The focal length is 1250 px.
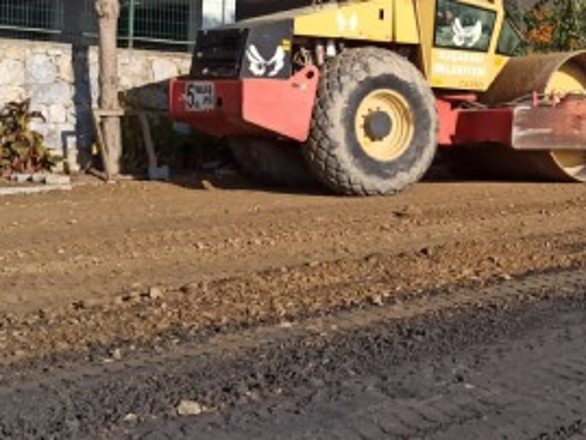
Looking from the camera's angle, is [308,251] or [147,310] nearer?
[147,310]

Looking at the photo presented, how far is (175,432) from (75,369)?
1160 mm

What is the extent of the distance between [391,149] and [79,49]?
16.8 ft

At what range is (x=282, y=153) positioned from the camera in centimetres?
1409

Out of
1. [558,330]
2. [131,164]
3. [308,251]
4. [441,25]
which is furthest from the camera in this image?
[131,164]

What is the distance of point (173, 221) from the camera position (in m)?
11.3

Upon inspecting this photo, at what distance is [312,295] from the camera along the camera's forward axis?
784 centimetres

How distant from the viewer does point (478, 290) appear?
7.87m

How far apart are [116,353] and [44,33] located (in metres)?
13.3

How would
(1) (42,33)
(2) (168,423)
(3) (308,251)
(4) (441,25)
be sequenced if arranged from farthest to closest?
1. (1) (42,33)
2. (4) (441,25)
3. (3) (308,251)
4. (2) (168,423)

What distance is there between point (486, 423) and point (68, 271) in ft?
14.6

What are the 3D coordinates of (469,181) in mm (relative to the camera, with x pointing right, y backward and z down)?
(2075, -14631, -449)

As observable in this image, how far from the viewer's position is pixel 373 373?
5970 millimetres

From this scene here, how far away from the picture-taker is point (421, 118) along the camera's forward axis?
12886 millimetres

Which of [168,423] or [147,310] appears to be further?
[147,310]

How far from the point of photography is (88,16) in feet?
66.0

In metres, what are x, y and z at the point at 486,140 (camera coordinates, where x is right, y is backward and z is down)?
(2.10, -13.44, -0.86)

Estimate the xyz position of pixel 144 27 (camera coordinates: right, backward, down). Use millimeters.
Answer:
(-2103, -18425, -2777)

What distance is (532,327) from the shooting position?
267 inches

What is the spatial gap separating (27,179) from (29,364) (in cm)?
871

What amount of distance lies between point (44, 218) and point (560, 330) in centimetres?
612

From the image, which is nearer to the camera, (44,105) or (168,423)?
(168,423)

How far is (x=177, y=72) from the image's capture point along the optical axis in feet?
55.1
